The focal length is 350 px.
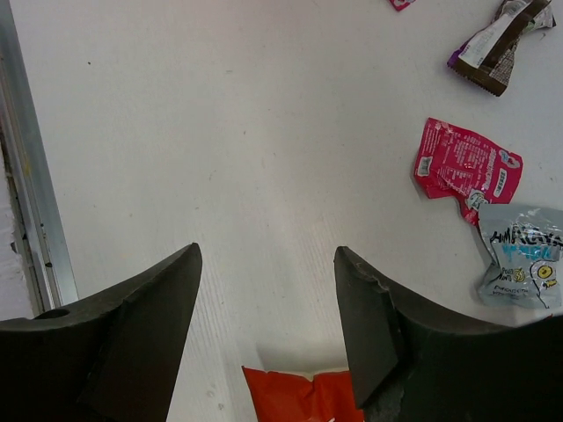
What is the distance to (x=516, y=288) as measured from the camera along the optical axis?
321 mm

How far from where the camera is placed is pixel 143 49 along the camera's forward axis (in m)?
0.36

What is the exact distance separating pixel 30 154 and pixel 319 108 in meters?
0.30

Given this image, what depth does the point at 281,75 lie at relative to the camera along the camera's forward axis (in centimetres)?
35.4

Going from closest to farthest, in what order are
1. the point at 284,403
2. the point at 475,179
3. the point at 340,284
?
the point at 340,284, the point at 284,403, the point at 475,179

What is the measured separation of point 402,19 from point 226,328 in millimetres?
363

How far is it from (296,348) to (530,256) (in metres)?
0.24

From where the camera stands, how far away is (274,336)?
0.33 metres

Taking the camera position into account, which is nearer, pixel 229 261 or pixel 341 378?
pixel 341 378

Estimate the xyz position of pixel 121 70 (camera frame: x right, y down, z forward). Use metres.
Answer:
(-0.166, -0.151, 0.354)

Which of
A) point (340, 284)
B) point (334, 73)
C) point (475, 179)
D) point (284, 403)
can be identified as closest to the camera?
point (340, 284)

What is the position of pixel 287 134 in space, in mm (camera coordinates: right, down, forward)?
(5, -83, 348)

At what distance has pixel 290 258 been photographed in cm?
33.6

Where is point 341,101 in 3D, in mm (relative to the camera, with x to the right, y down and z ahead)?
(61, -117, 351)

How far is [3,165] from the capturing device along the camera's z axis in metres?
0.35

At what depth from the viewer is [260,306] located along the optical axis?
332 mm

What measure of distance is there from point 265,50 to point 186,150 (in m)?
0.13

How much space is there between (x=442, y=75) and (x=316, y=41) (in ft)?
0.45

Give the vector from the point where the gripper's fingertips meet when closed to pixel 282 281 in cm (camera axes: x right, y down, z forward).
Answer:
(0.7, 4.7, 18.5)

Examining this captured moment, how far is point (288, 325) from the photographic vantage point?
33.0 centimetres

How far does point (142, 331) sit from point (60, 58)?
384 millimetres

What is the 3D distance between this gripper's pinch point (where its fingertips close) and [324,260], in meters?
0.19

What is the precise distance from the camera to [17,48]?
36.1cm

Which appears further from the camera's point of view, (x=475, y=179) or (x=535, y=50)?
(x=535, y=50)

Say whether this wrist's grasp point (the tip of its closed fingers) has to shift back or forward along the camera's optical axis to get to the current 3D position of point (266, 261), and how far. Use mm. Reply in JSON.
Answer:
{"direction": "forward", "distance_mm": 186}

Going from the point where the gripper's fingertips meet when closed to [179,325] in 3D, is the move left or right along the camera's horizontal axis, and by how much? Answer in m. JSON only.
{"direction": "left", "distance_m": 0.029}

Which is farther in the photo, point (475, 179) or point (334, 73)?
point (334, 73)
